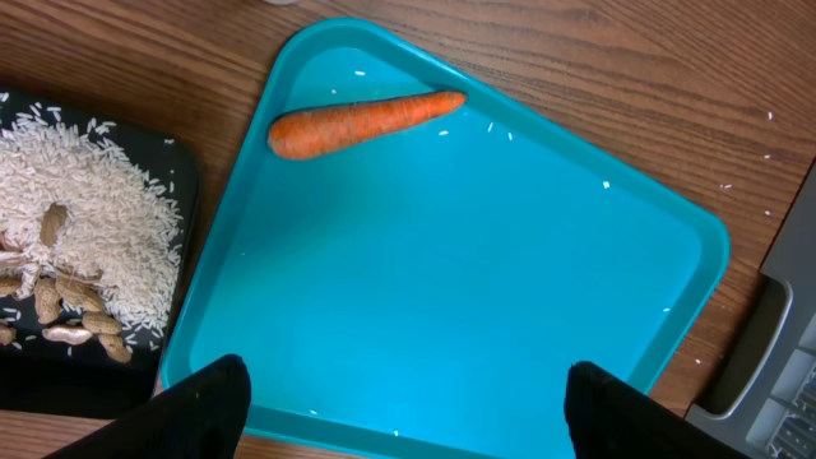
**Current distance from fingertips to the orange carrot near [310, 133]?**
Estimated at 18.5 centimetres.

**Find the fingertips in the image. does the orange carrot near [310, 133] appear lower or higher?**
In the image, the orange carrot near [310, 133] appears higher than the fingertips.

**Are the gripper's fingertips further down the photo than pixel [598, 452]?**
No.

